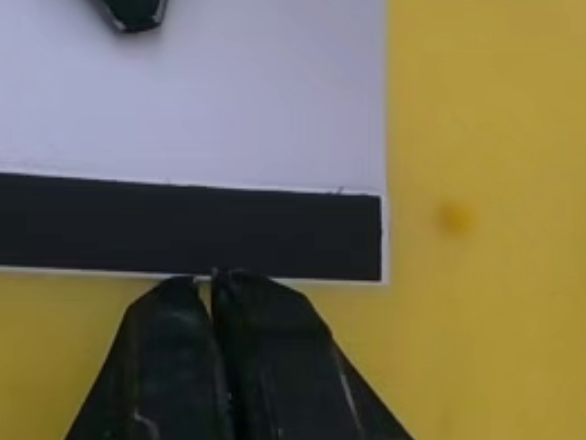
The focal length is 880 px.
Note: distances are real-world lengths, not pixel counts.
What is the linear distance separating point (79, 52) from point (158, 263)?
0.029 metres

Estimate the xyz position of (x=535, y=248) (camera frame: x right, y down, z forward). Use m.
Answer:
(0.031, 0.004, 0.122)

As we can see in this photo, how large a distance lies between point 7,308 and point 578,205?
0.256ft

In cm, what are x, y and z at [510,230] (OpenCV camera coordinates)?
(2.8, 0.1, 12.2)

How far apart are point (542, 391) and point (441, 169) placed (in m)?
0.030

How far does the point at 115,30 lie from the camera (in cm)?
11.0

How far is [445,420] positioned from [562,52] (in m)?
0.060

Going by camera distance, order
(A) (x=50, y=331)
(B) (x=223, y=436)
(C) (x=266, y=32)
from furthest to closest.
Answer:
(C) (x=266, y=32)
(A) (x=50, y=331)
(B) (x=223, y=436)

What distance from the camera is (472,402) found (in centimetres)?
11.1

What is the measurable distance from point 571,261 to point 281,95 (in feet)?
0.146

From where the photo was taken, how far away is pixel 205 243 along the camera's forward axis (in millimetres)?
105

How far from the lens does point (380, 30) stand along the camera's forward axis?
0.407 feet

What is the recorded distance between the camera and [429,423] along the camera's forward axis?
10.7cm

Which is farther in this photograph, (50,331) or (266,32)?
(266,32)

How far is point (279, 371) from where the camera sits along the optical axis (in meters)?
0.075

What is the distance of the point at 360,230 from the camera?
11.3cm

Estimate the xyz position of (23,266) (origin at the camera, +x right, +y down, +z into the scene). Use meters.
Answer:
(-0.031, 0.005, 0.097)

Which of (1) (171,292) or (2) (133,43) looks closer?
(1) (171,292)

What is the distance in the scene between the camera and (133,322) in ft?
0.268

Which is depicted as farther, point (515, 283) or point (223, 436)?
point (515, 283)

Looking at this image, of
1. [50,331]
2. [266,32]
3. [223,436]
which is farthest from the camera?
[266,32]

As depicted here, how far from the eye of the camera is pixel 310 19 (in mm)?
120

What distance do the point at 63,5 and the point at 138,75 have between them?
0.013m
